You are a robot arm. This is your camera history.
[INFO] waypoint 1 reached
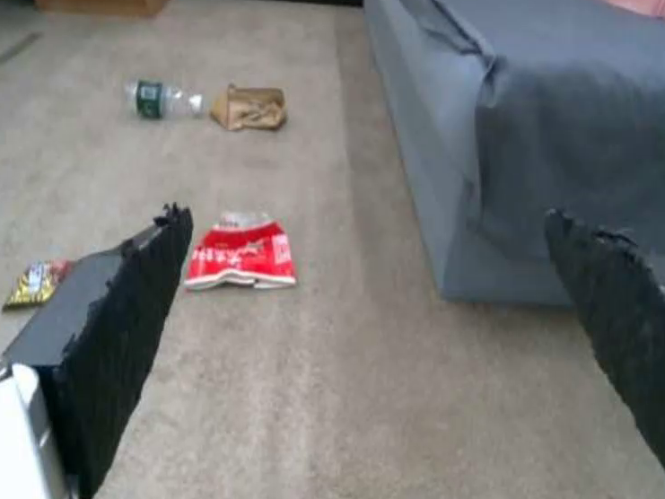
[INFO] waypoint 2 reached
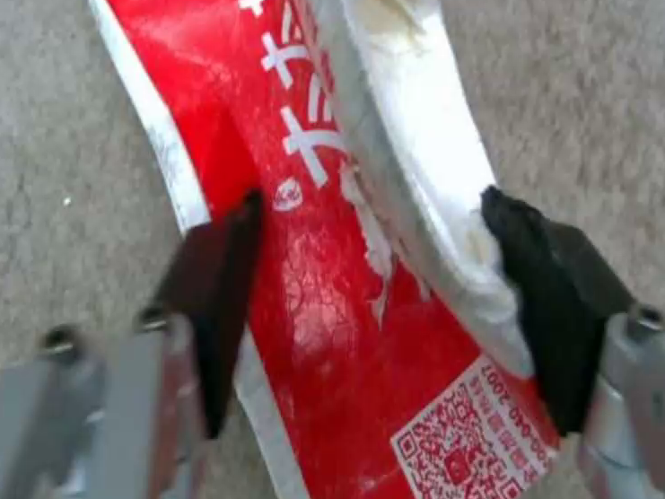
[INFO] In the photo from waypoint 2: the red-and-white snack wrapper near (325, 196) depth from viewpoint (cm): 12.6
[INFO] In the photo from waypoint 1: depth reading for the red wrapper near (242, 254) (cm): 71.1
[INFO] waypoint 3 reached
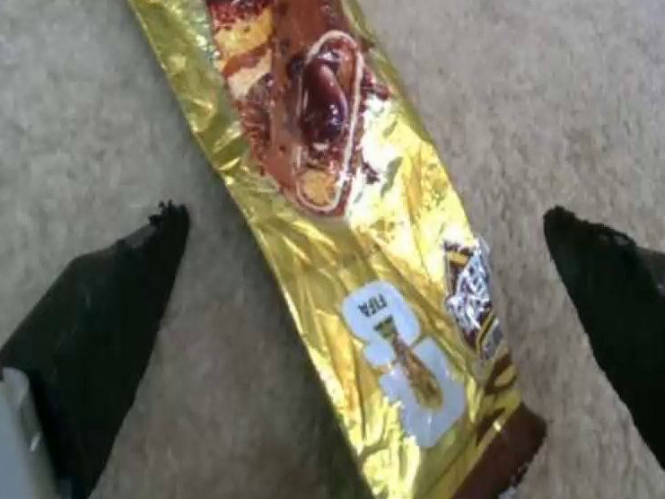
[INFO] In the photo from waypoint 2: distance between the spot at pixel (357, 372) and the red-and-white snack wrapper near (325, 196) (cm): 3.8
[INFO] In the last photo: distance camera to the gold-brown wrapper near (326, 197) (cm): 11.8
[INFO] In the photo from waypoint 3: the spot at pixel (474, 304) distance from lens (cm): 11.7
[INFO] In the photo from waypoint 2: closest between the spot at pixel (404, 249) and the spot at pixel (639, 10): spot at pixel (404, 249)
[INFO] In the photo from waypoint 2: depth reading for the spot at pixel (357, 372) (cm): 12.4
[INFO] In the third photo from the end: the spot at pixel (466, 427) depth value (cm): 56.5
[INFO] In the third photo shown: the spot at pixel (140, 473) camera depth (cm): 10.2
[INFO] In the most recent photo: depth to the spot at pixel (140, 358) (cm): 9.2
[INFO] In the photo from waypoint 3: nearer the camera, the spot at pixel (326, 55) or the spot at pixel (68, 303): spot at pixel (68, 303)
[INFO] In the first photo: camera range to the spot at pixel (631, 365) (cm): 9.5
